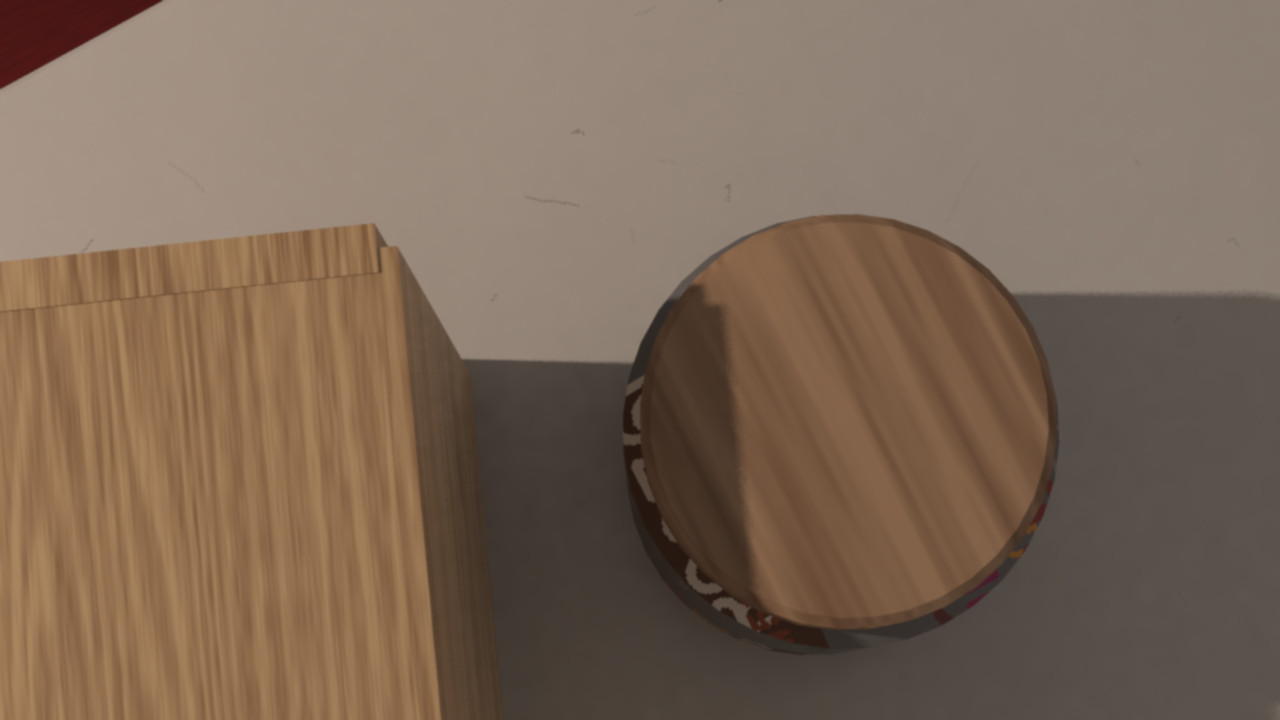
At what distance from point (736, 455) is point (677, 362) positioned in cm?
2.1

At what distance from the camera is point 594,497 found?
565 mm

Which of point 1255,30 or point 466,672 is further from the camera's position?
point 1255,30

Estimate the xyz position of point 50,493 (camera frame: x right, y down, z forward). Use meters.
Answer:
(-0.099, 0.023, 0.398)

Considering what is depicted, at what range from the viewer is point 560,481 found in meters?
0.57

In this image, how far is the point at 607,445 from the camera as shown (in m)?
0.57

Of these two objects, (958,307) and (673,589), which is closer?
(958,307)

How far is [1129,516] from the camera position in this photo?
1.851 ft

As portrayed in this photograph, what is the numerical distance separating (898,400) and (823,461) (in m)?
0.02

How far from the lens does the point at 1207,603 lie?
561 mm

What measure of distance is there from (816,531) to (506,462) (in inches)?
5.32

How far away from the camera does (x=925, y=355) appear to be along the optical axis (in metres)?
0.45

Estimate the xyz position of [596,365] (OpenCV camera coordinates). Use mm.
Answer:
(-10, 1, 570)

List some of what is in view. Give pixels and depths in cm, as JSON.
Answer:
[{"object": "jar", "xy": [838, 435], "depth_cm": 45.1}]

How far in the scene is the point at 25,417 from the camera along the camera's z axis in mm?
400

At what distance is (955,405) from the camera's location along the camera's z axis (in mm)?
452

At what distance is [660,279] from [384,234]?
6.8cm

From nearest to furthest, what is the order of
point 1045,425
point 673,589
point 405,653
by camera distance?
point 405,653 → point 1045,425 → point 673,589
